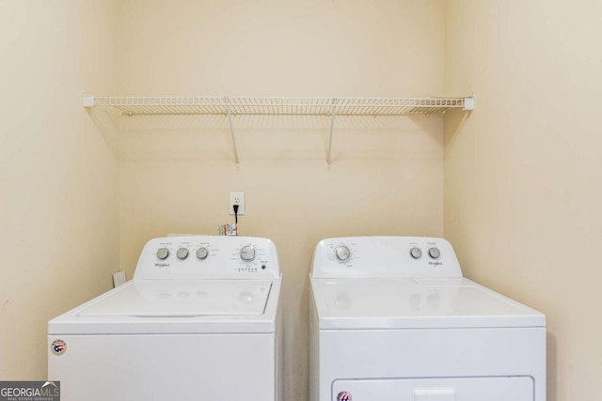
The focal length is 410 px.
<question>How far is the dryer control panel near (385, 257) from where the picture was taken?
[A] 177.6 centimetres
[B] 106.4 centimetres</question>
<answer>A</answer>
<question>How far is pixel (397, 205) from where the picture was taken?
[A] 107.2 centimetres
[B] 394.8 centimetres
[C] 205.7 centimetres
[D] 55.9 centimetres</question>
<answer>C</answer>
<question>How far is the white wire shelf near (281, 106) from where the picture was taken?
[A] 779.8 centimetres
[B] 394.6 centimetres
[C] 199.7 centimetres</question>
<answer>C</answer>
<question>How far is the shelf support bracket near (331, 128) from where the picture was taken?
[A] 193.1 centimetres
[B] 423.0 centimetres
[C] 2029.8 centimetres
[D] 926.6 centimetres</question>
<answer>A</answer>
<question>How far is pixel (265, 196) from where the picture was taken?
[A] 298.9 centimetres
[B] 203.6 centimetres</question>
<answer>B</answer>
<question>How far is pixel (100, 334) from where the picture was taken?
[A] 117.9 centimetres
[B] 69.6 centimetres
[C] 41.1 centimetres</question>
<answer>A</answer>
